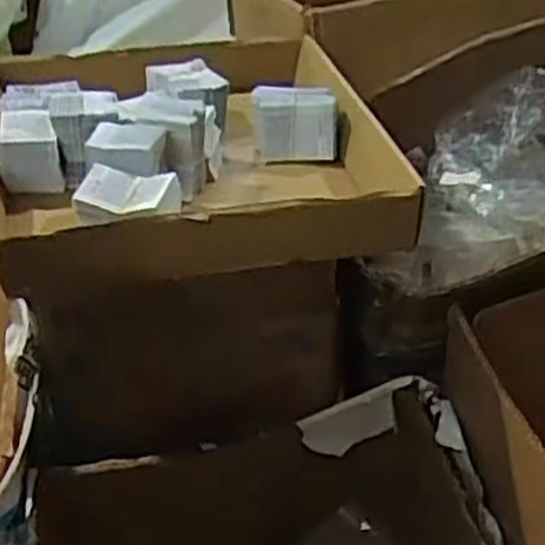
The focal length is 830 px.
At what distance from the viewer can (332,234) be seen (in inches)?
26.77

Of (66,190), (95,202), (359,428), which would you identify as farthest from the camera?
(359,428)

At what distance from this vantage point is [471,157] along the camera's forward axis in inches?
34.80

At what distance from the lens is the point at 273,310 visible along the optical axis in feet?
2.604

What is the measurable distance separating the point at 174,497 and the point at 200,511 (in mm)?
32

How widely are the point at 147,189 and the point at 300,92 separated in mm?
224

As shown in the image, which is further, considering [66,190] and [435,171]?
[435,171]

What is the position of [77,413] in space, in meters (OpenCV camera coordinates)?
(-0.207, 0.150, 0.866)

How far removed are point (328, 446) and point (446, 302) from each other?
0.196 metres

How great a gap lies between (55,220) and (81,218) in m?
0.087

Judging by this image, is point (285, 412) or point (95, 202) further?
point (285, 412)

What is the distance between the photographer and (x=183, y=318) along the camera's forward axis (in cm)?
78.0

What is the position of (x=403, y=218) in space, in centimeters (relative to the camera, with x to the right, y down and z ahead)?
(10.8, -4.3, 68.6)

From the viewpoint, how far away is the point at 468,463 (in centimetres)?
78.5

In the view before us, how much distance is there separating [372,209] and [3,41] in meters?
0.866

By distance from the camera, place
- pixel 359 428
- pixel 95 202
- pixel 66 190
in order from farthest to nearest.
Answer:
1. pixel 359 428
2. pixel 66 190
3. pixel 95 202

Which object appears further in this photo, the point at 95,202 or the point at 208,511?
the point at 208,511

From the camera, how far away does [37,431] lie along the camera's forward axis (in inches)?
34.44

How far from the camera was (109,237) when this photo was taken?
0.643 meters

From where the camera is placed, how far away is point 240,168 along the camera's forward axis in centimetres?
84.0

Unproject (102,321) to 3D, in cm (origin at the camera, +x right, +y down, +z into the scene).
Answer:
(-16.0, 4.7, 77.8)

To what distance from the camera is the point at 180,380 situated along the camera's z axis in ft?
2.766

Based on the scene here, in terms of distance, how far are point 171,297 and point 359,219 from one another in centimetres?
19.1
